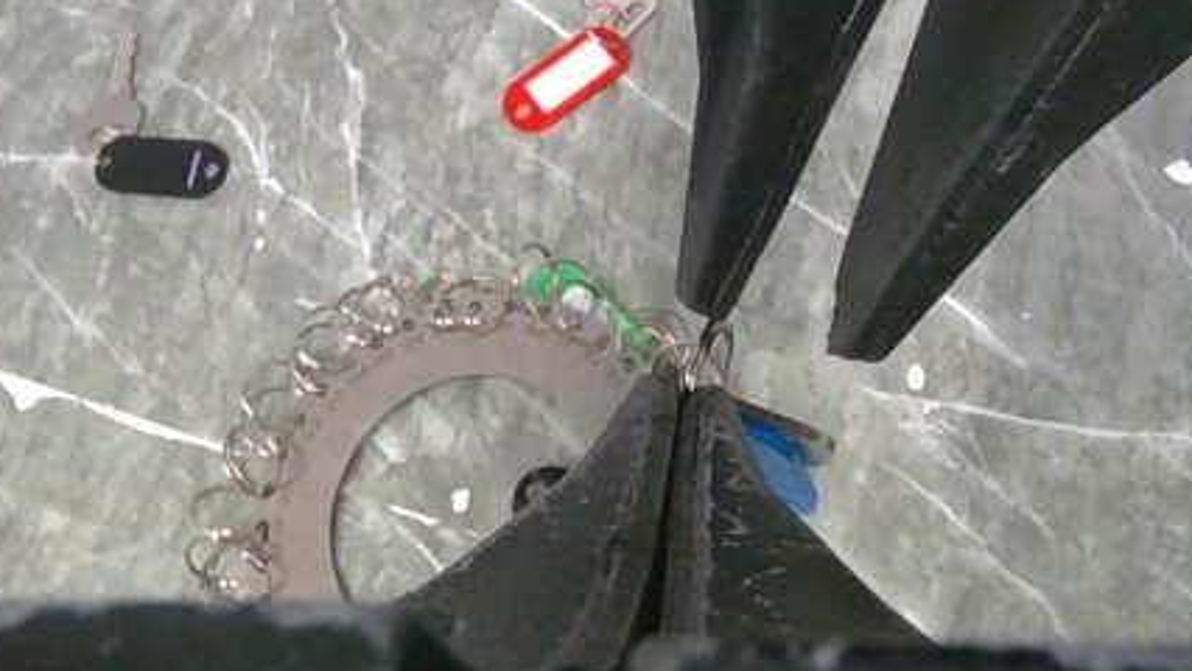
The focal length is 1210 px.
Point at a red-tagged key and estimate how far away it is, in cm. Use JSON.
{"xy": [589, 60], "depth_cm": 42.2}
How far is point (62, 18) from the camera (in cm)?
46.8
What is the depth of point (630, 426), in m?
0.125
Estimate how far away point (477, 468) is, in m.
0.371
